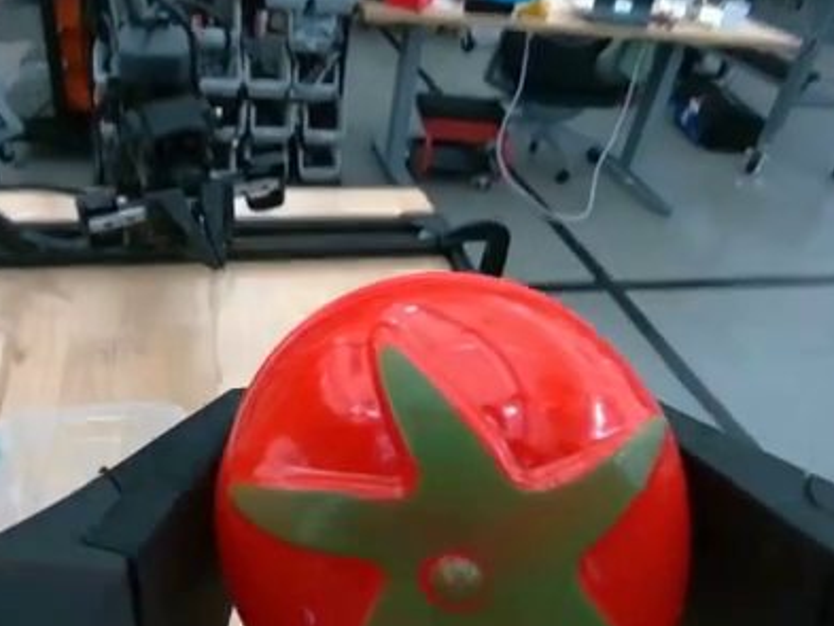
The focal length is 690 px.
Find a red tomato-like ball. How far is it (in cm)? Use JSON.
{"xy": [455, 508], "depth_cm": 6.5}
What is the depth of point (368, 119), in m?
3.189
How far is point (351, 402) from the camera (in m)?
0.071
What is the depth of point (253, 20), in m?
2.198
